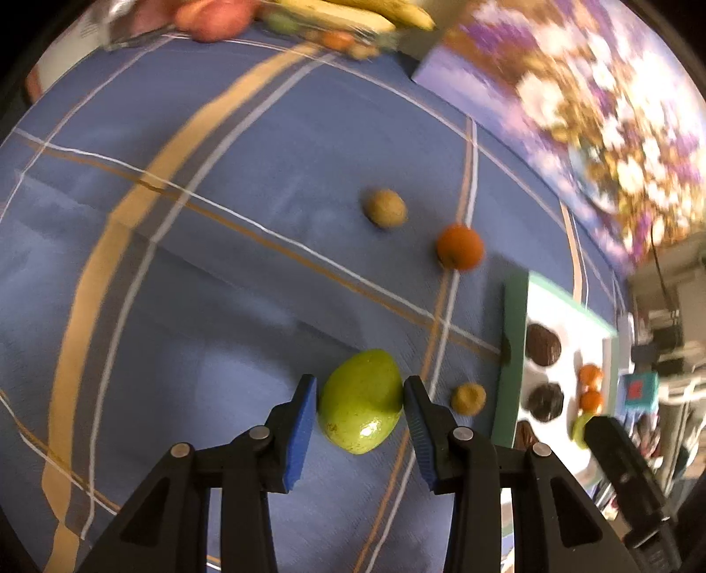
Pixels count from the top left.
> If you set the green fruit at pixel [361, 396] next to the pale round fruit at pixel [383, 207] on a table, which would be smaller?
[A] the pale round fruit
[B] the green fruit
A
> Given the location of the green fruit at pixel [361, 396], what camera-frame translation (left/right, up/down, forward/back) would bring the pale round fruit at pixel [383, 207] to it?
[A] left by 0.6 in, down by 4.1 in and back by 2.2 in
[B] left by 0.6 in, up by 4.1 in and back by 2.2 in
A
